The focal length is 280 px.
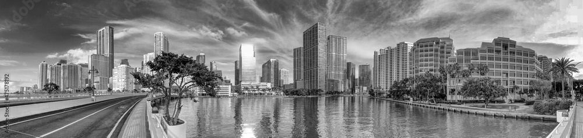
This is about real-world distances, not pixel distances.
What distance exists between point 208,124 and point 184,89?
27.6 meters

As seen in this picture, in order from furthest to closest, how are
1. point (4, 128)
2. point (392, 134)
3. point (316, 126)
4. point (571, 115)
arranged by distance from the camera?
point (316, 126) → point (392, 134) → point (571, 115) → point (4, 128)

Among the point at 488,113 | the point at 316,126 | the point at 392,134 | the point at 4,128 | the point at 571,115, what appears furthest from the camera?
the point at 488,113

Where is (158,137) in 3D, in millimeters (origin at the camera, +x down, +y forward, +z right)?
(3359, 13695, -6505)

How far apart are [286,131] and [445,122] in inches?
1393

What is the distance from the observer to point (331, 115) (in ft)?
257

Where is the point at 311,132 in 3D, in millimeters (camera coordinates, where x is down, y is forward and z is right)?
(10954, 48344, 3367)

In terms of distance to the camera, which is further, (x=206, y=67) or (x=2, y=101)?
(x=2, y=101)

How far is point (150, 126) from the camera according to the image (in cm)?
2052

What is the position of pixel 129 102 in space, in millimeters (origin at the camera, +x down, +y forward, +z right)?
(7306, 60594, -35080)

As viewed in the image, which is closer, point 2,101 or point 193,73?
point 193,73

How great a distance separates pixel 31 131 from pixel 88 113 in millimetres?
14303

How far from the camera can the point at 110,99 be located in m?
72.0

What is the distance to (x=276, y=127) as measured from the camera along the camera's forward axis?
5369cm

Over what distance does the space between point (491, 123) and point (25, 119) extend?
233 ft

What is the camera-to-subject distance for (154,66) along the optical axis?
99.0ft

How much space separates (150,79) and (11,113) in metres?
11.3

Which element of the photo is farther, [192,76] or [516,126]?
[516,126]

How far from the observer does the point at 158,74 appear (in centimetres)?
3080

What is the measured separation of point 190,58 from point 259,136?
18581 mm

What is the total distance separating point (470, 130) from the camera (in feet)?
160

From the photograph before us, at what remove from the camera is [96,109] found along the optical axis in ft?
127

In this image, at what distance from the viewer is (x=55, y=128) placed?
20.7 meters
